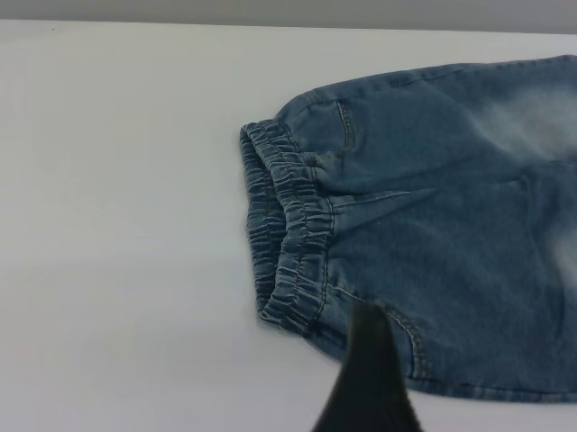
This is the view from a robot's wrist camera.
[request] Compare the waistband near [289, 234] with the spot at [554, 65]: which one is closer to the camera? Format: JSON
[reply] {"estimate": "waistband near [289, 234]"}
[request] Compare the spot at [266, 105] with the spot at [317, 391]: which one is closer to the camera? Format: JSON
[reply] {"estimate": "spot at [317, 391]"}
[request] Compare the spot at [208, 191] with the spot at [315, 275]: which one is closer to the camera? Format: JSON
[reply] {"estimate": "spot at [315, 275]"}
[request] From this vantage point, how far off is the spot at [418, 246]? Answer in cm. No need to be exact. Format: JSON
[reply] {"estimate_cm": 50}
